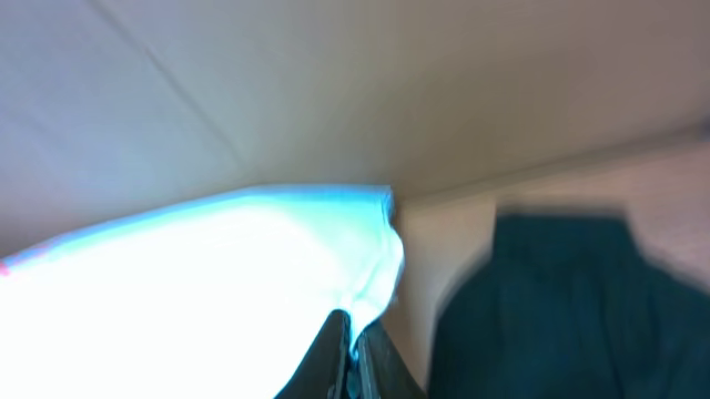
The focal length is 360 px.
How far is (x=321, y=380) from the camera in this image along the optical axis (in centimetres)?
5.9

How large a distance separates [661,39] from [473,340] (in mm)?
403

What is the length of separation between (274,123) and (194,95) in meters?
0.084

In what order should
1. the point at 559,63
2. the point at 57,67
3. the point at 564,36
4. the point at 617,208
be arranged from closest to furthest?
1. the point at 57,67
2. the point at 564,36
3. the point at 559,63
4. the point at 617,208

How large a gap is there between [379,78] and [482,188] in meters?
0.309

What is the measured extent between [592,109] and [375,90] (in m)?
0.290

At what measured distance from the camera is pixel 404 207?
59.9 centimetres

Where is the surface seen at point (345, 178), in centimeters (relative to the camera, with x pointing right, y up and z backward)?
(-0.8, 2.6, -50.2)

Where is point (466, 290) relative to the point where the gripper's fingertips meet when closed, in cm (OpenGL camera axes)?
(16.5, -9.9, -42.0)

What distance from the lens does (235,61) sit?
0.317 metres

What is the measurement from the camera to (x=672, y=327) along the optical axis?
42.5 centimetres

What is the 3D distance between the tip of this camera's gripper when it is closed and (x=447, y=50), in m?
0.315

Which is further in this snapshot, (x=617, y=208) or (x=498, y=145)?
(x=617, y=208)

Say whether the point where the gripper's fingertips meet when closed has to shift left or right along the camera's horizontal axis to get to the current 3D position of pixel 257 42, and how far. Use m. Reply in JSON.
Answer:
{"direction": "left", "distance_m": 0.079}

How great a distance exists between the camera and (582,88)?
1.353 ft

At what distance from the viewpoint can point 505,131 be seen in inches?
18.25

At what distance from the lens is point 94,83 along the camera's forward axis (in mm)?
313

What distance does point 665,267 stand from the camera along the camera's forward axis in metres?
0.465

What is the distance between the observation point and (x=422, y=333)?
511mm

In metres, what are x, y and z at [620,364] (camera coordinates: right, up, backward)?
(0.316, -0.195, -0.418)

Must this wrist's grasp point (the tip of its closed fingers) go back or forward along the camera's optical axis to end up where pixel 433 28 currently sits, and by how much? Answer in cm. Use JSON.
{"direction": "forward", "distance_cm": 22.4}

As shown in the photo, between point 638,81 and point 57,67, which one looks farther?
point 638,81

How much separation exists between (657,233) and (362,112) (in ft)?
1.463

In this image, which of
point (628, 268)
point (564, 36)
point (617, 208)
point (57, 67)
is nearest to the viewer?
point (57, 67)

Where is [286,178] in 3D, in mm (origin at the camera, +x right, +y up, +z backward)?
(-86, 25, -480)

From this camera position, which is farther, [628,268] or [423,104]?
[628,268]

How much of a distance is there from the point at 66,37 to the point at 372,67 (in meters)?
0.250
